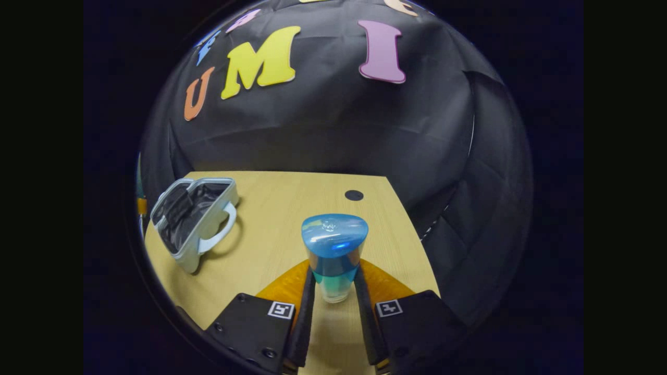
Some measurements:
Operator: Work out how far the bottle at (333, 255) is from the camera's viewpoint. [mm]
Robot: 88 millimetres.
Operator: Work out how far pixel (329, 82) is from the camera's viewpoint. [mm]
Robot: 447 millimetres.
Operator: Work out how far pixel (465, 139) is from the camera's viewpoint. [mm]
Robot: 538 millimetres.
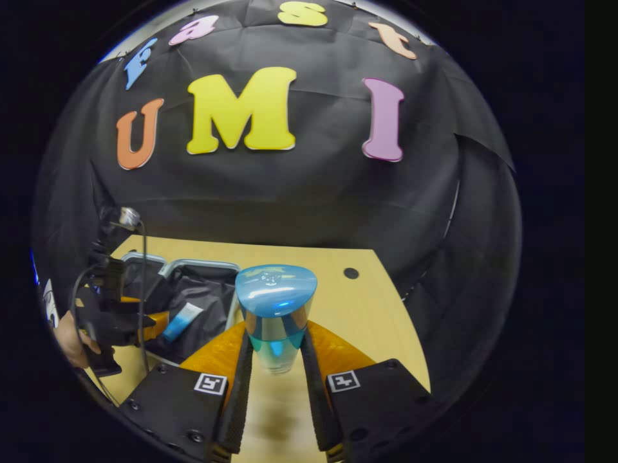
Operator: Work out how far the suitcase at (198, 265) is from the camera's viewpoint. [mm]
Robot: 513 millimetres.
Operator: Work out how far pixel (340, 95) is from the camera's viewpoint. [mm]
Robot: 551 millimetres.
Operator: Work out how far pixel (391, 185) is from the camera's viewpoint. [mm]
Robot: 709 millimetres.
